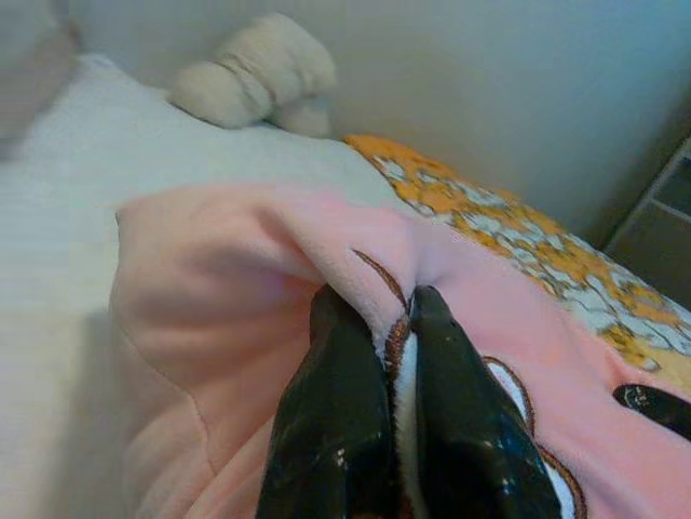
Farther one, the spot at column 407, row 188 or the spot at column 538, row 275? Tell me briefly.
The farther one is the spot at column 407, row 188.
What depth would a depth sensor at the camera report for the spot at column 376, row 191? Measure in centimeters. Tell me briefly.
It's about 103.4 cm away.
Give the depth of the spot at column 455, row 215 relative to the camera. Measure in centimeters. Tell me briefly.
Somewhere near 108.6 cm.
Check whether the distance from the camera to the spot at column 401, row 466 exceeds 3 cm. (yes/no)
Yes.
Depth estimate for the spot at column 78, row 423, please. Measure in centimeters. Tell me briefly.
Somewhere near 31.6 cm.
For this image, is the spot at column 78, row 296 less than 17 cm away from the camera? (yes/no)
No.
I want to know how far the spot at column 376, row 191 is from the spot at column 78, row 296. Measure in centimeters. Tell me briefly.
Around 72.3 cm.
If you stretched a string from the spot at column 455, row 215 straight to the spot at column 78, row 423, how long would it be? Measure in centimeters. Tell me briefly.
Looks like 92.3 cm.
